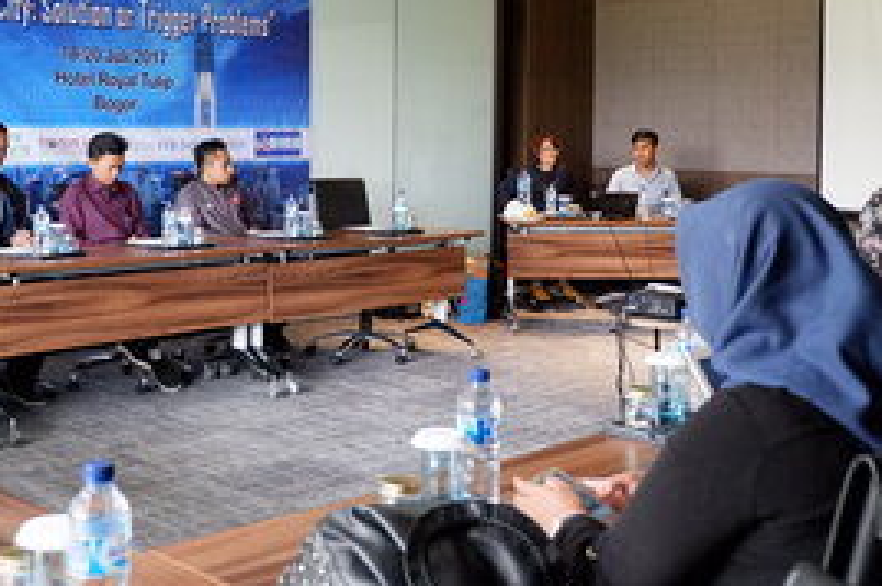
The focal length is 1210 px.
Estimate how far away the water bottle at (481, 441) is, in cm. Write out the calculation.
Edge pixels: (478, 365), (476, 499)
Actual span ≈ 21.3 cm
Span in the image = √((478 − 476)² + (499 − 365)²) = 134 px
Distance from the camera = focal length × actual span ÷ span in the image = 1210 × 21.3 ÷ 134 = 192.3 cm
